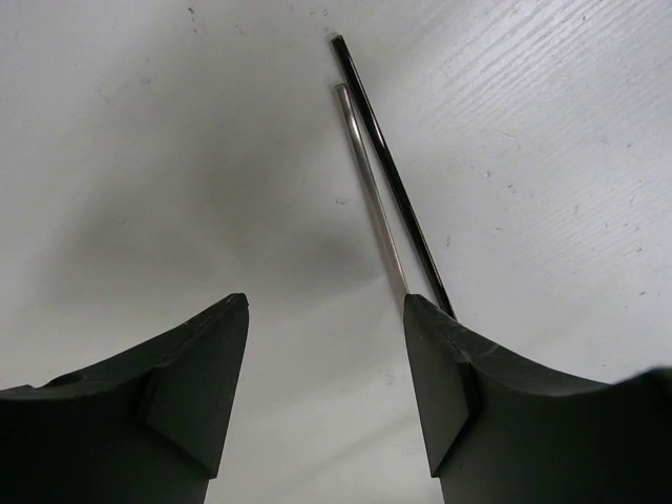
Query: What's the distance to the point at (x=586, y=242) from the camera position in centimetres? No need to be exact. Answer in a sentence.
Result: The distance from the camera to the point at (x=586, y=242) comes out to 16 cm.
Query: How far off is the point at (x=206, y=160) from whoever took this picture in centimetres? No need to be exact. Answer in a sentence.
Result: The estimated depth of the point at (x=206, y=160) from the camera is 13 cm.
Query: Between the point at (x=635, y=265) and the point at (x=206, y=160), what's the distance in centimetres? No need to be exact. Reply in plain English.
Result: Straight-line distance, the point at (x=635, y=265) to the point at (x=206, y=160): 18 cm.
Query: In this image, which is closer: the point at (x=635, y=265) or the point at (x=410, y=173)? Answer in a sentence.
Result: Comparing the point at (x=635, y=265) and the point at (x=410, y=173), the smaller distance from the camera belongs to the point at (x=410, y=173).
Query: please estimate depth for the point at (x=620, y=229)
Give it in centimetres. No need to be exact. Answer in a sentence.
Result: Seen from the camera, the point at (x=620, y=229) lies at a depth of 16 cm.
